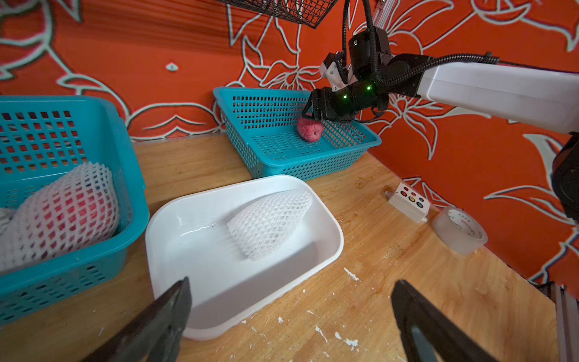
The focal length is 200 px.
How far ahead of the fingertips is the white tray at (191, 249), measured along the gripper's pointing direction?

Around 147 mm.

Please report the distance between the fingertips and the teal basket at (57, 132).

Around 400 mm.

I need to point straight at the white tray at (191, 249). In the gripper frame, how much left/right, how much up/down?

Left 142 mm, then down 128 mm.

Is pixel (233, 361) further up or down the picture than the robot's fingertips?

Down.

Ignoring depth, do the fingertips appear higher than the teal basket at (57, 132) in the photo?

No.

